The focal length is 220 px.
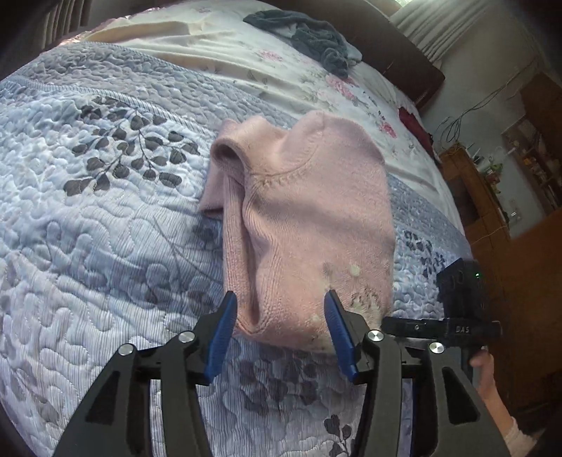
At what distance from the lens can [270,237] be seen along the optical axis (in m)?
0.16

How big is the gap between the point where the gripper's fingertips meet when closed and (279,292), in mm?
7

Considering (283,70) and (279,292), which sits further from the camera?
(283,70)

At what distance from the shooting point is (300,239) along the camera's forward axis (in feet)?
0.56

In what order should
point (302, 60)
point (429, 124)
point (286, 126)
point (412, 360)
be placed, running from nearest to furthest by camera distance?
point (412, 360)
point (286, 126)
point (302, 60)
point (429, 124)

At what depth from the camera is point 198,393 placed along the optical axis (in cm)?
12.3

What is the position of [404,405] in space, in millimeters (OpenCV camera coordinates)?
(183, 245, 206)

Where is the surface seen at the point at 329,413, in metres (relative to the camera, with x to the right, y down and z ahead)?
(0.051, 0.180, 0.165)

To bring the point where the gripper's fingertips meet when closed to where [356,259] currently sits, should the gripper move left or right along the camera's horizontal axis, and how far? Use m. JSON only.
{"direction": "right", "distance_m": 0.070}

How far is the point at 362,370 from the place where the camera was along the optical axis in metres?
0.06

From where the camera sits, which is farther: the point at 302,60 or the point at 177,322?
the point at 302,60

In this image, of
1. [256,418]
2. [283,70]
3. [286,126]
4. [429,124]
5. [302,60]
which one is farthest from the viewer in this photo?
[429,124]

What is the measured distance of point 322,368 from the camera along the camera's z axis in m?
0.19

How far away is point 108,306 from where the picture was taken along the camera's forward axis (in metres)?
0.12

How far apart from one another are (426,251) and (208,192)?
48.0cm

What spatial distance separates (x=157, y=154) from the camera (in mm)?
201

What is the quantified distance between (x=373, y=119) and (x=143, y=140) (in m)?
0.76

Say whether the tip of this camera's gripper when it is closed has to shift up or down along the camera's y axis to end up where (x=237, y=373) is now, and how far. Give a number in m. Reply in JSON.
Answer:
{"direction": "down", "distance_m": 0.074}

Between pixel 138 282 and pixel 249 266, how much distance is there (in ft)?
0.28

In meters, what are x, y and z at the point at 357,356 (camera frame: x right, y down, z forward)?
(0.028, 0.043, 0.067)

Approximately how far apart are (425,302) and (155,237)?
1.403ft

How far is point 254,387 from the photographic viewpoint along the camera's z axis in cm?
14.9

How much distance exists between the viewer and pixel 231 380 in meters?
0.14

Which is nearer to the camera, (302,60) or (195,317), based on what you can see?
(195,317)

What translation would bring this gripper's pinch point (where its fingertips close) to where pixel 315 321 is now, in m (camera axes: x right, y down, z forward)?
(0.025, 0.022, 0.010)

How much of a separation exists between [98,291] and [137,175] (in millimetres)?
121

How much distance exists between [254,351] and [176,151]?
228 mm
